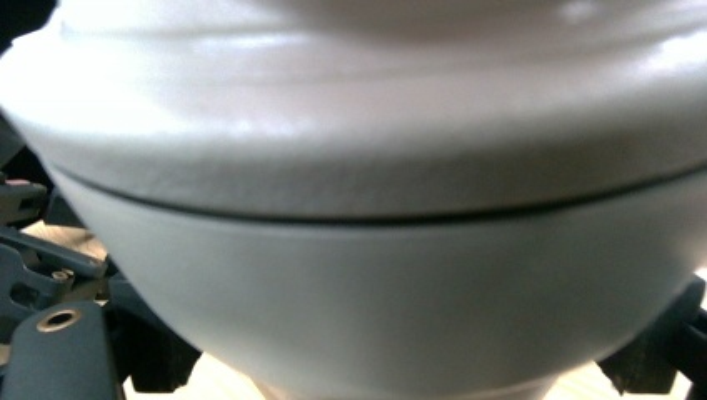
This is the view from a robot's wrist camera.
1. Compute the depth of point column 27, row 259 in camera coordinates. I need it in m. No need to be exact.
Looks like 0.15 m.
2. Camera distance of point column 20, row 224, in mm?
It's 205 mm away.
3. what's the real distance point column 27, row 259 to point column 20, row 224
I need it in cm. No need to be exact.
Roughly 8 cm in a straight line.
